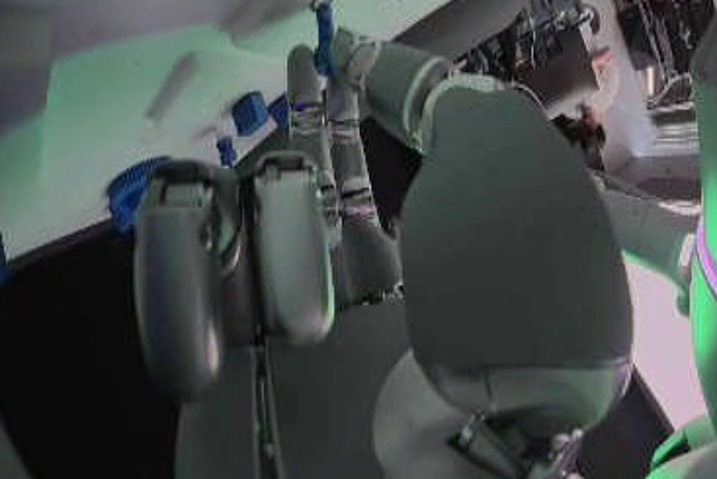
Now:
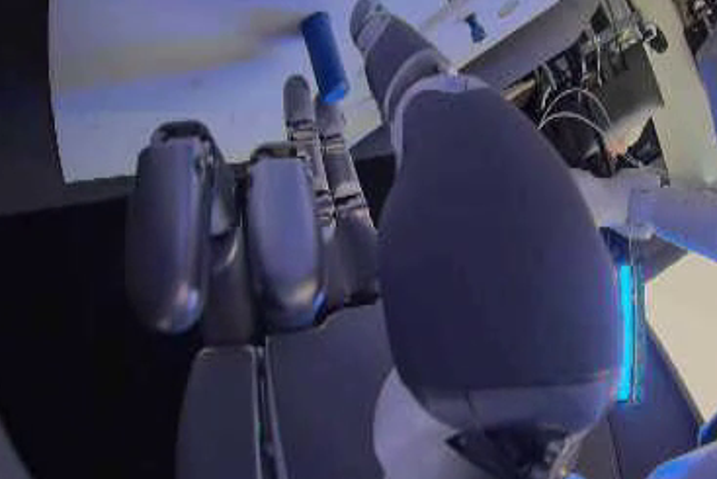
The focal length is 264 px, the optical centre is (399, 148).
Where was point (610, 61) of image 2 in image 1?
[545, 43]
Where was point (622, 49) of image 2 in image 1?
[556, 31]
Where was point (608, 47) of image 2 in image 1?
[543, 29]
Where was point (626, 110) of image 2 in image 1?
[560, 94]
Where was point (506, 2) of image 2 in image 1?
out of view
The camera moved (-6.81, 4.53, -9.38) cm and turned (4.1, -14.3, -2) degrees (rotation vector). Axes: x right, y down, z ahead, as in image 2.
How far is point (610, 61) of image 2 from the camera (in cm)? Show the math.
In image 1: (545, 43)
Lens distortion: too large to triangulate
Depth ≈ 127.0 cm
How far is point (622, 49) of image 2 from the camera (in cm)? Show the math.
In image 1: (556, 31)
Lens distortion: too large to triangulate
Depth ≈ 122.0 cm
